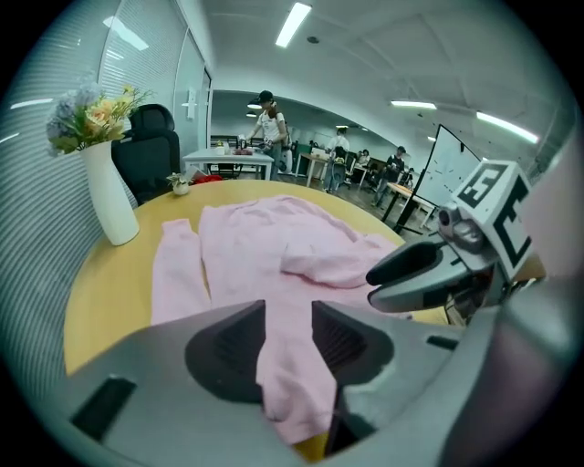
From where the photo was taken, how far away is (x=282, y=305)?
190 millimetres

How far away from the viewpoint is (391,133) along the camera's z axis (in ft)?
11.648

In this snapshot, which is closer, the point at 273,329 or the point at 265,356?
the point at 265,356

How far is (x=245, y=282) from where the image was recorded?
0.206m

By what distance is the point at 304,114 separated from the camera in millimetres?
3454

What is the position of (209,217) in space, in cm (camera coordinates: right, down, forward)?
(-19.9, -3.9, 31.4)

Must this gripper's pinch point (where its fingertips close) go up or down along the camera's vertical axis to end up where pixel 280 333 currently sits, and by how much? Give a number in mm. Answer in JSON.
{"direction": "down", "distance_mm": 77}

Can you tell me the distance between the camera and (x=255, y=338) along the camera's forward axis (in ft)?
0.306

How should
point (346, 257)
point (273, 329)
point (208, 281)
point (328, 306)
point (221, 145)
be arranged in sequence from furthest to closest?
point (221, 145) → point (346, 257) → point (208, 281) → point (273, 329) → point (328, 306)

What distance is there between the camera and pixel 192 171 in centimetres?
74.2

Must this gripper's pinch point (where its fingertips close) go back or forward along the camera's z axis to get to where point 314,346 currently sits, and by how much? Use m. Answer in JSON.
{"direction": "forward", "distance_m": 0.036}

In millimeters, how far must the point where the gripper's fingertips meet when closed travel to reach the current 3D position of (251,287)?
117

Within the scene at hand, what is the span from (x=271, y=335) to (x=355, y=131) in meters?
5.785

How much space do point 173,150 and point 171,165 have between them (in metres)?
0.075

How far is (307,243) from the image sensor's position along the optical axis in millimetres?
324

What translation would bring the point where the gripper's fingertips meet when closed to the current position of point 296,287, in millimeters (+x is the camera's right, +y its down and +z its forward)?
(3, 37, 109)

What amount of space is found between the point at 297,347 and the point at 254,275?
0.127m

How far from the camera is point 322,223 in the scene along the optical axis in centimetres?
41.4

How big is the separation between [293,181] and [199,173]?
305.2cm

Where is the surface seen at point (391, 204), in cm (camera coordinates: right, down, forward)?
(201.0, -56.1, 230.3)

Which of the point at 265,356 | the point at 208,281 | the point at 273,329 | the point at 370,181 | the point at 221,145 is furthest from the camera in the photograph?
the point at 370,181

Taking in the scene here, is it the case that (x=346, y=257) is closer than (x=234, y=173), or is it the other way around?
(x=346, y=257)

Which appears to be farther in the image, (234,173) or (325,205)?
(234,173)

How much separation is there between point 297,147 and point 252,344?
429.5cm

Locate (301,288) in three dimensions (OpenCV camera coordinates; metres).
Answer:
(0.020, 0.092, 0.219)

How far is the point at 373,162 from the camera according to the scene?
14.318 ft

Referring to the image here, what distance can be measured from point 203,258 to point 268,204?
0.248m
